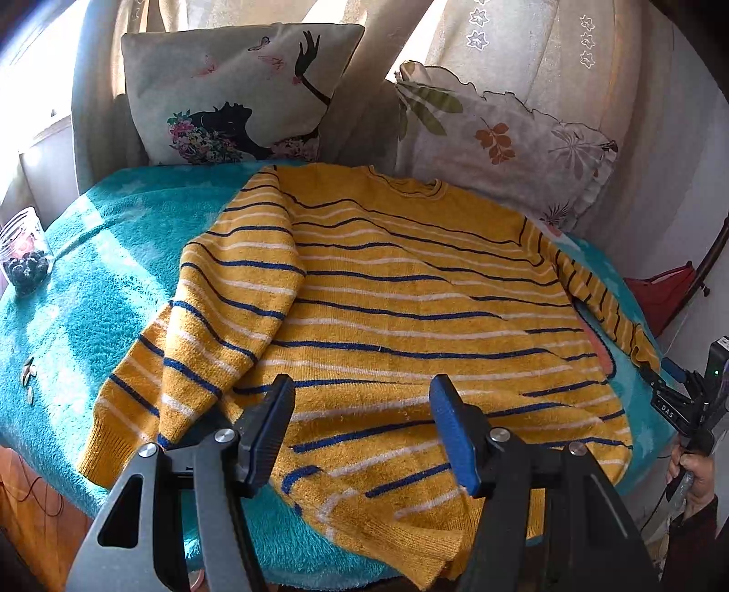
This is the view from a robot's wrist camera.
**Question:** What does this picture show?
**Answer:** A striped mustard-yellow sweater is spread out on a turquoise cover, with black gripper fingers in front of it and two pillows behind it.

**Question:** Compute the norm of the vector from the surface at [569, 208] to the yellow sweater at [400, 291].
**Answer:** 52.8 cm

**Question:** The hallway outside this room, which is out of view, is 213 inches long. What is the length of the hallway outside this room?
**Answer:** The hallway is 213 inches long.

**Question:** Which one is farther, camera-wise: the surface at [569, 208] or the yellow sweater at [400, 291]?
**Answer:** the surface at [569, 208]

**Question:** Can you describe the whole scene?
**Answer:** A yellow garment with dark blue and pale stripes lies on a fuzzy turquoise surface, with two decorated pillows and light curtains at the back. Black gripper parts fill the bottom of the view, and a hand holds a black device at the right edge. A clear container with dark round items inside sits at the left edge.

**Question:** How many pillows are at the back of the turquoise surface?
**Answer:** Two pillows

